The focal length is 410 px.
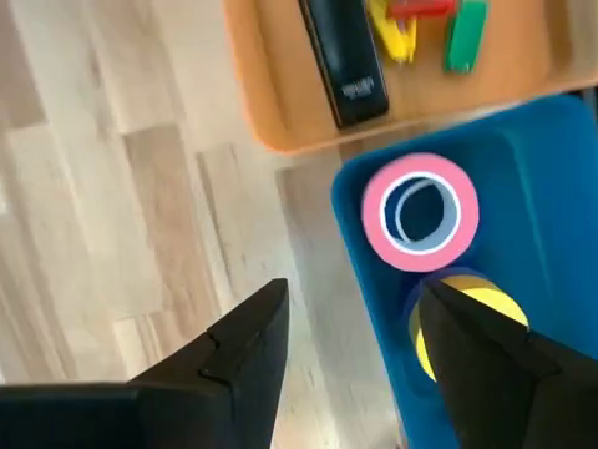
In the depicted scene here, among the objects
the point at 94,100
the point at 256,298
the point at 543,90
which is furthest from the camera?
the point at 94,100

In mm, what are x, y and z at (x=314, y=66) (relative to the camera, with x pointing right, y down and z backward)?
(10, -97, -248)

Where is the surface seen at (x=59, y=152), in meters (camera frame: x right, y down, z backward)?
(-0.155, -0.046, -0.269)

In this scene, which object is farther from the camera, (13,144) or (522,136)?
(13,144)

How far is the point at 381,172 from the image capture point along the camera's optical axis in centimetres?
20.3

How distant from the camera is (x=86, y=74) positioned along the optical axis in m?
0.26

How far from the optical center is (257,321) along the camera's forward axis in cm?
8.1

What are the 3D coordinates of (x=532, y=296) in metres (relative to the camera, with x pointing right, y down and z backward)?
(0.152, 0.047, -0.255)

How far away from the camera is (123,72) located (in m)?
0.26

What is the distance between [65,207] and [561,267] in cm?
32.4

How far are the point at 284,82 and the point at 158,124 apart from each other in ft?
0.28

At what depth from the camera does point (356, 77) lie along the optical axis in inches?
8.22

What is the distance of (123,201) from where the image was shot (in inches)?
10.66

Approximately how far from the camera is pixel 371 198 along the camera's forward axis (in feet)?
0.67

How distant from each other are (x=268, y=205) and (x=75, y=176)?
0.13 meters

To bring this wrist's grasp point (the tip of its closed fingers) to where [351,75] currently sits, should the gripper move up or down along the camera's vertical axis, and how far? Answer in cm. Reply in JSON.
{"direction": "up", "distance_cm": 9.6}

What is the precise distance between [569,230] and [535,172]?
4.1cm

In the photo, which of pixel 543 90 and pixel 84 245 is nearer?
pixel 543 90

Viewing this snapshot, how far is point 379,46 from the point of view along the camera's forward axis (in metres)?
0.24

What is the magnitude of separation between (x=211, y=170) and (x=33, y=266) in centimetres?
14.1

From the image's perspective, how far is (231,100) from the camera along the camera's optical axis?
25.5 centimetres

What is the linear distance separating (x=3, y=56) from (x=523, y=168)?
1.092 ft

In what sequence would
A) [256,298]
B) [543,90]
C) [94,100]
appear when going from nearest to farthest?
[256,298] < [543,90] < [94,100]

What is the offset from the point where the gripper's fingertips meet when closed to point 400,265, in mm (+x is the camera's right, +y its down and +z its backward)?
(37, 3, -102)

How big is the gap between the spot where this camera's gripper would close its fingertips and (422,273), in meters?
0.15

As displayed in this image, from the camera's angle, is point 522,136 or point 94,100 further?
point 94,100

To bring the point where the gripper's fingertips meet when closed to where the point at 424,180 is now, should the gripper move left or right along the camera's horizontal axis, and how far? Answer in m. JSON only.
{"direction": "right", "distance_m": 0.049}
